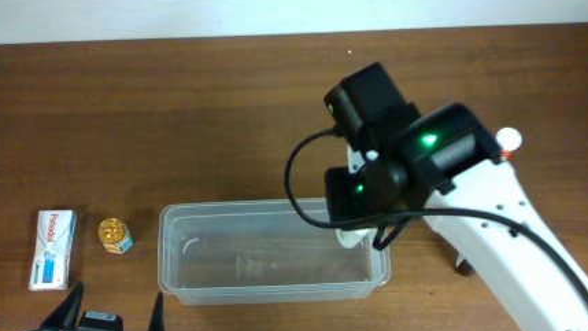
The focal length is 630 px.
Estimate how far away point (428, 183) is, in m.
0.47
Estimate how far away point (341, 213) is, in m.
0.65
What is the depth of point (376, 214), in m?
0.64
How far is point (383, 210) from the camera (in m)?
0.62
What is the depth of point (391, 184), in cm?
49.5
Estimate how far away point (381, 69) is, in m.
0.55
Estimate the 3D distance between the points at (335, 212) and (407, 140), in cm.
18.1
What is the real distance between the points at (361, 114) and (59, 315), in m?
0.41
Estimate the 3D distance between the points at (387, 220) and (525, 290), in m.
0.23
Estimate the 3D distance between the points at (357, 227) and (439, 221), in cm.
17.2
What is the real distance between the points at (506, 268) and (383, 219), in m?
0.22
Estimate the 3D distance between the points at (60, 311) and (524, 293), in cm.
51.0
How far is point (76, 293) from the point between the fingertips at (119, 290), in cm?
5.1
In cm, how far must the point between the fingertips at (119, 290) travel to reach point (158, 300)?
5.2
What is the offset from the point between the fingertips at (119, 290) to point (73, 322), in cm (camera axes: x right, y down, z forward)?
-5.5, 3.8, -0.4
